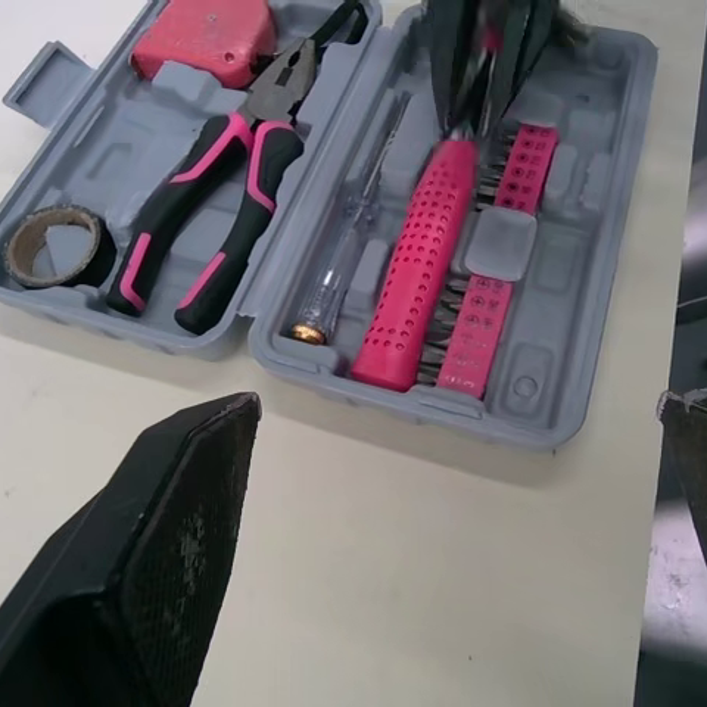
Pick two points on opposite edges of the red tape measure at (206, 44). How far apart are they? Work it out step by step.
True span ≈ 6.5 cm
Opposite edges: (136, 44), (274, 44)
Span in pixels = 274 − 136 = 138 px
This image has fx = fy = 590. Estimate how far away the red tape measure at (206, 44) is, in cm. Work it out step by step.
Depth = focal length × true span ÷ span in pixels = 590 × 6.5 ÷ 138 = 27.8 cm
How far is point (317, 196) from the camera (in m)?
0.228
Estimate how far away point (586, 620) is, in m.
0.179
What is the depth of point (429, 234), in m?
0.219
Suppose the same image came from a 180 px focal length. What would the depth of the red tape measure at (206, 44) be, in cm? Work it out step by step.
Depth = focal length × true span ÷ span in pixels = 180 × 6.5 ÷ 138 = 8.5 cm
